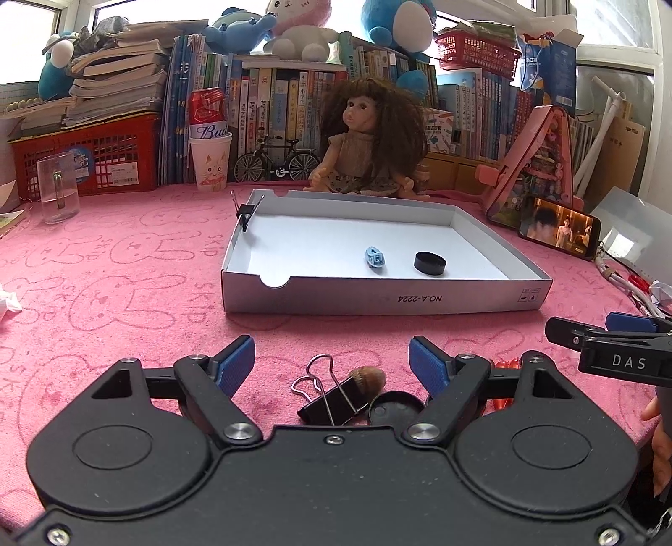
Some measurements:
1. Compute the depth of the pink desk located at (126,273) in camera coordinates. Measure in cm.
24.9cm
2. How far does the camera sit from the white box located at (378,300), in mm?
230mm
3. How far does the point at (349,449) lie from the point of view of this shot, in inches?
2.2in
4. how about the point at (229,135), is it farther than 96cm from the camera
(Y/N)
N
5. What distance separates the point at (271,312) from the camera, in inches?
8.8in
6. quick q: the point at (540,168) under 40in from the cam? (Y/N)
Y
